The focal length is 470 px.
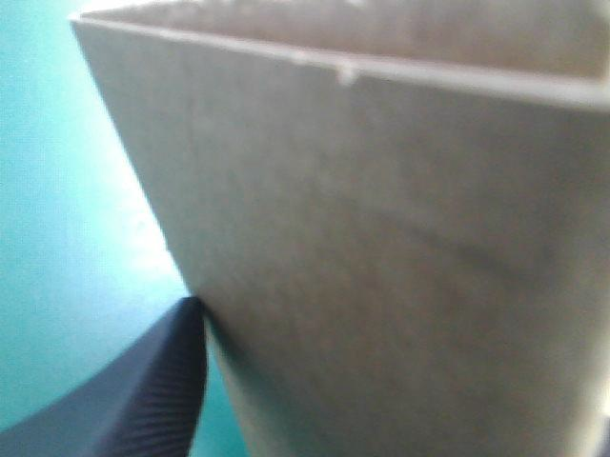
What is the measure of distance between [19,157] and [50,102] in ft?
0.19

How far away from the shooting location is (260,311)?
8.4 centimetres

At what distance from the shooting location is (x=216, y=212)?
3.02 inches

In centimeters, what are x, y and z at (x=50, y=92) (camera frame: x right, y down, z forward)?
(-21.7, -9.8, 41.3)

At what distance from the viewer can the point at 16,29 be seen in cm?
42.4

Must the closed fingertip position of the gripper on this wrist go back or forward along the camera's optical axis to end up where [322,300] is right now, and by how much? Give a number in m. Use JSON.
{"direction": "back", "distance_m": 0.055}

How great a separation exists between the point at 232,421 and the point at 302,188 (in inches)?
14.13

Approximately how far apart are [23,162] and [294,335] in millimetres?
384

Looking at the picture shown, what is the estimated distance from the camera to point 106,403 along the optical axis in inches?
2.86

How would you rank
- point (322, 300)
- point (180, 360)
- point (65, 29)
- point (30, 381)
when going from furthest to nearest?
point (65, 29)
point (30, 381)
point (180, 360)
point (322, 300)

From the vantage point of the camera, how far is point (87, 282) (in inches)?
14.50

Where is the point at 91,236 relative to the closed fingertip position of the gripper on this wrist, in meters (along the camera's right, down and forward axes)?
(-0.170, -0.006, 0.261)

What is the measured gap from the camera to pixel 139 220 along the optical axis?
39.8cm

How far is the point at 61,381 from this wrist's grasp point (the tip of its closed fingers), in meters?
0.30

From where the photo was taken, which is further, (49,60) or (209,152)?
(49,60)

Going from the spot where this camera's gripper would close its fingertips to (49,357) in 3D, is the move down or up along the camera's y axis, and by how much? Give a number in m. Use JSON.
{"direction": "down", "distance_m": 0.078}

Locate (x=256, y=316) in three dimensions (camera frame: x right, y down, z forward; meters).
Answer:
(-0.008, 0.021, 0.087)

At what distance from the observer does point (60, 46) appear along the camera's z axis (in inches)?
16.98

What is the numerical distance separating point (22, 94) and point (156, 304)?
21.3cm

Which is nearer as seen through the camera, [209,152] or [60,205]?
[209,152]

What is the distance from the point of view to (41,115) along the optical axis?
0.40 metres

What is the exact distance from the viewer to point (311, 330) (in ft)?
0.24

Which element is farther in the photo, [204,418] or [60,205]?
[60,205]

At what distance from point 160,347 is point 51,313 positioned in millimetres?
312

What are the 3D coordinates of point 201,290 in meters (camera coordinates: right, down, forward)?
(-0.022, 0.019, 0.106)

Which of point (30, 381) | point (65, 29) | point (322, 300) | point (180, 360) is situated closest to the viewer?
point (322, 300)
